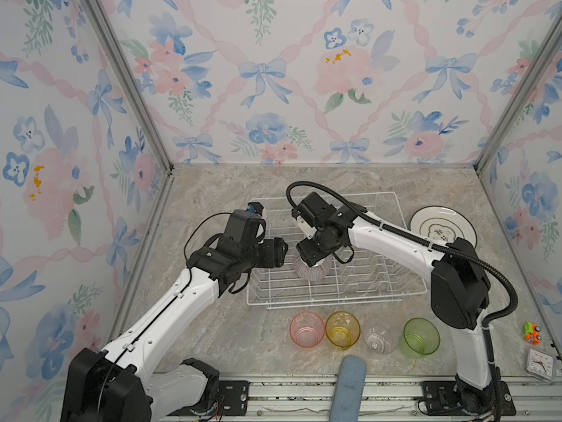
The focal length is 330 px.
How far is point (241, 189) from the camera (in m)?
1.163
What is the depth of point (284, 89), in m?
1.031
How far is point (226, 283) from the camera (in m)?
0.581
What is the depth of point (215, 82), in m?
1.011
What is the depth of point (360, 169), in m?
1.228
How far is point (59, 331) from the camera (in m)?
0.719
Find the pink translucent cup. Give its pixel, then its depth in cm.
(307, 329), 85.3 cm
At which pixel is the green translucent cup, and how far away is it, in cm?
(420, 337), 83.7 cm
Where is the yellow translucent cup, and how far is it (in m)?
(342, 328), 0.849 m
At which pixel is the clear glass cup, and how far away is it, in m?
(382, 338), 0.834 m
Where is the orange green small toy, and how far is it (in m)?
(531, 330), 0.832 m
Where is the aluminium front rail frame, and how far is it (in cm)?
(201, 403), 64.8 cm
